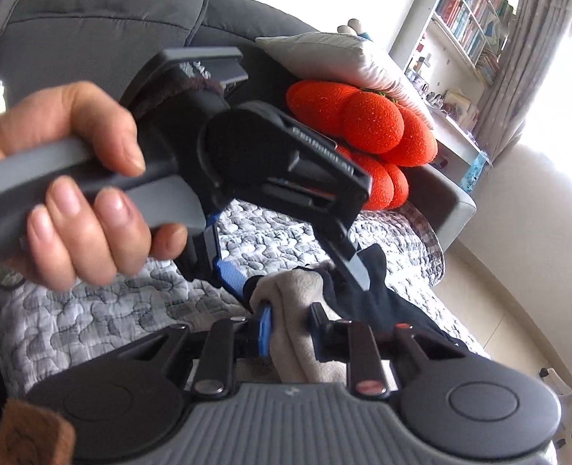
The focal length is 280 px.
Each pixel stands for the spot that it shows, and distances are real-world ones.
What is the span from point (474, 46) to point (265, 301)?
6.700 feet

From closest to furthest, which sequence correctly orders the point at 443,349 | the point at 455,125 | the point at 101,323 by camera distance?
the point at 443,349, the point at 101,323, the point at 455,125

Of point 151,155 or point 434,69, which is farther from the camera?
point 434,69

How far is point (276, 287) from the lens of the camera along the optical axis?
133 millimetres

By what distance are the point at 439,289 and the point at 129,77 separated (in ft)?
5.34

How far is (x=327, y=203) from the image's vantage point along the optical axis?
13.8 centimetres

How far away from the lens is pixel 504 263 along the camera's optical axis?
157.3cm

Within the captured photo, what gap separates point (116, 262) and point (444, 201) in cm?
68.6

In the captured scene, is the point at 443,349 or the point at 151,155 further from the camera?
the point at 151,155

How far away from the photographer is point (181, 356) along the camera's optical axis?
0.243 feet

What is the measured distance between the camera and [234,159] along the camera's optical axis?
0.441 ft

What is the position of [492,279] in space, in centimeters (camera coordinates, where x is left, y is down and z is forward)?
(-155.7, 34.0, 163.2)

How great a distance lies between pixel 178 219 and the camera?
133 mm

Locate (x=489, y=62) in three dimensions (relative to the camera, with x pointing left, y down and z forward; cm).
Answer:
(-143.2, -122.5, 127.5)

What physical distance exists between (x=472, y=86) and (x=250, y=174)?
2310 millimetres

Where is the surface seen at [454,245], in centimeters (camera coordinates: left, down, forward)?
(-133.0, 9.3, 189.2)

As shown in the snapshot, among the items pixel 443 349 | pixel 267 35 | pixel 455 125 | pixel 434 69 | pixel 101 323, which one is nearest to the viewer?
pixel 443 349

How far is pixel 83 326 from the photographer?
157 mm

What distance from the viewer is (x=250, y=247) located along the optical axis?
31.4cm

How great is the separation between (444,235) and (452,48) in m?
1.46

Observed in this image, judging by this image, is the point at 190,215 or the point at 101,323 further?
the point at 101,323

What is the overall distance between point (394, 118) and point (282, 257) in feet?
1.16

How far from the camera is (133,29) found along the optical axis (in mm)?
449
